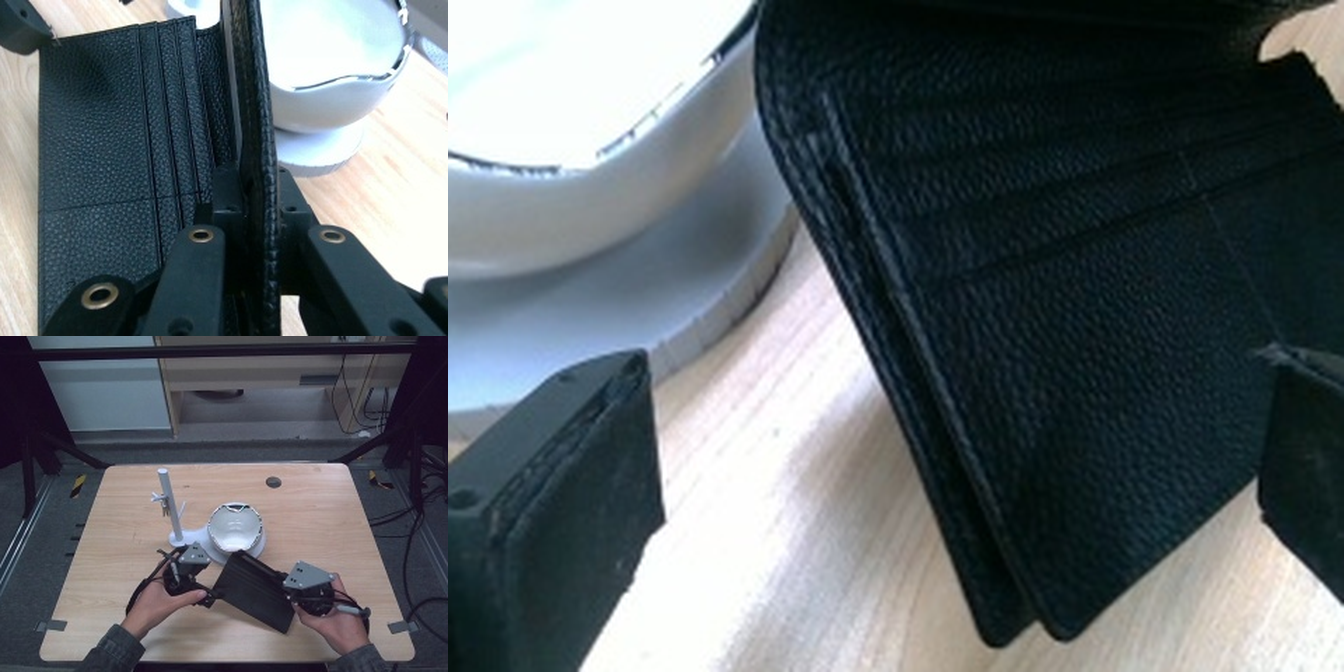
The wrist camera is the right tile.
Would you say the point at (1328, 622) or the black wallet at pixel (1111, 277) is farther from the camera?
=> point at (1328, 622)
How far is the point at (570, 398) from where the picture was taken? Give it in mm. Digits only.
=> 82
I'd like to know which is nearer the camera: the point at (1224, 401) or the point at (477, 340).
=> point at (1224, 401)
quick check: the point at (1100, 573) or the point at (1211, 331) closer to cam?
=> point at (1100, 573)
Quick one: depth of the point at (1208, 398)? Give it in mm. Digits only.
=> 145
